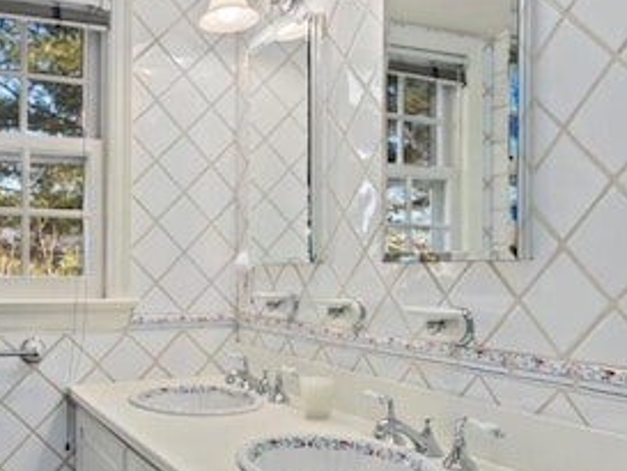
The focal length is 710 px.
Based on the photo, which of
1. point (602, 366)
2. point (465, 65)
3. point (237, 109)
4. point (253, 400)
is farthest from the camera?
point (237, 109)

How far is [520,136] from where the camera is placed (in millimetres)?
1459

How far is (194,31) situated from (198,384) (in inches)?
48.1

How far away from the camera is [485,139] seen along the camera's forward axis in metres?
1.54

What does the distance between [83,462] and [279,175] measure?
108 centimetres

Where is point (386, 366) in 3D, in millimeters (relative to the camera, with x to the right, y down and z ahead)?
(175, 330, 1803)

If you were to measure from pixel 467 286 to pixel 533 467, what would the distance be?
395 millimetres

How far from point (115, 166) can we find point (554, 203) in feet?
4.75

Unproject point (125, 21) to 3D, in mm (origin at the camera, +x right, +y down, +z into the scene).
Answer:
(-638, -712, 2376)

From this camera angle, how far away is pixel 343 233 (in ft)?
6.60

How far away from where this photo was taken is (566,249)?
138 cm

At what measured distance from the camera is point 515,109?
1470 mm

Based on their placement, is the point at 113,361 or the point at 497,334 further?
the point at 113,361

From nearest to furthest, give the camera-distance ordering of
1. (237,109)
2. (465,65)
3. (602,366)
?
(602,366) < (465,65) < (237,109)

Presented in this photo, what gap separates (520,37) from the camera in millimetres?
1474

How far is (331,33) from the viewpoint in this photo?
2.10 metres

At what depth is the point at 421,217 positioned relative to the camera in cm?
172

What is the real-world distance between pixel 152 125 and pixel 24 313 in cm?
76

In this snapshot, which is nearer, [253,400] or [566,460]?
[566,460]

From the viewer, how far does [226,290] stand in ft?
8.28

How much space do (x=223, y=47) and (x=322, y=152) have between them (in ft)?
2.31

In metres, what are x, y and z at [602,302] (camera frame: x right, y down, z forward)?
(0.49, 0.12, 1.31)

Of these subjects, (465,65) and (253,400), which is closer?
(465,65)
